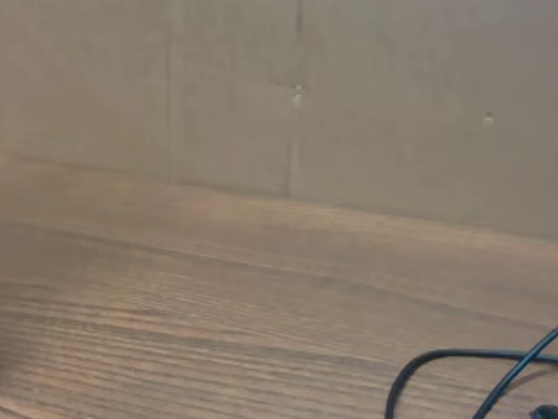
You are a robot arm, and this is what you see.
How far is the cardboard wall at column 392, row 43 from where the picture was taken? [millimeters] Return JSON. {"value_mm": 576}
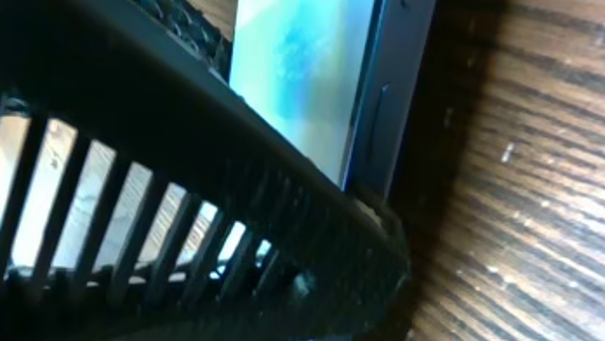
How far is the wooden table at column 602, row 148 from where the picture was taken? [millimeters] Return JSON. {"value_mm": 87}
